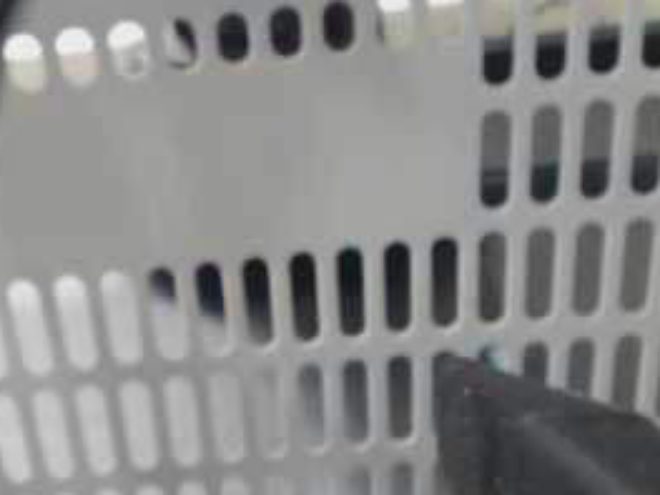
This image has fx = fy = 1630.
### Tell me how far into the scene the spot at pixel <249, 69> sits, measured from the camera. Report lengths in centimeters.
Approximately 45.3 centimeters

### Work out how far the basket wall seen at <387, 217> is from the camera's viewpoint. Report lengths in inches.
Approximately 19.0 inches

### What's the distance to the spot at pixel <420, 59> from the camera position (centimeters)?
Approximately 45.8 centimeters

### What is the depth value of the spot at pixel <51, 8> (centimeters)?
Approximately 43.7 centimeters

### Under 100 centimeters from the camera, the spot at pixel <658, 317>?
Yes

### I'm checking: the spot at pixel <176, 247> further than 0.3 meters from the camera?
Yes

